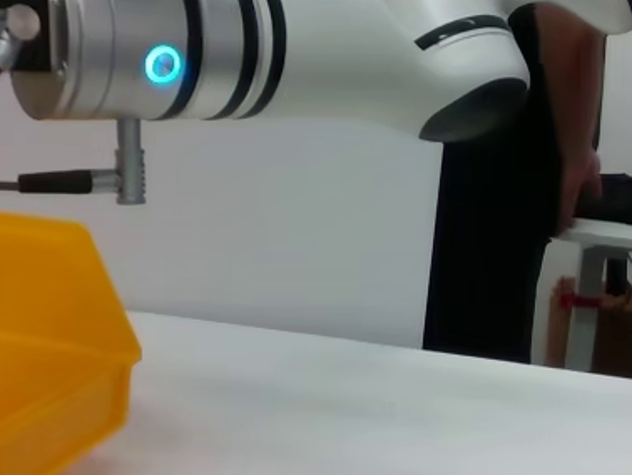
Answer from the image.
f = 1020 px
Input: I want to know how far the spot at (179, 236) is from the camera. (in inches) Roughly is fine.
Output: 33 inches
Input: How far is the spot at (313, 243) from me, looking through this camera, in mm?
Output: 812 millimeters
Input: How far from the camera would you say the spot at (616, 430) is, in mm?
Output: 642 millimeters
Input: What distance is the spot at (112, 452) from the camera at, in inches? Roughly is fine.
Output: 21 inches
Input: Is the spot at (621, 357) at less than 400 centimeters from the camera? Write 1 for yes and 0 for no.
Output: 1
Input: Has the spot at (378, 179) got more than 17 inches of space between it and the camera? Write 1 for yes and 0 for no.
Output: 1
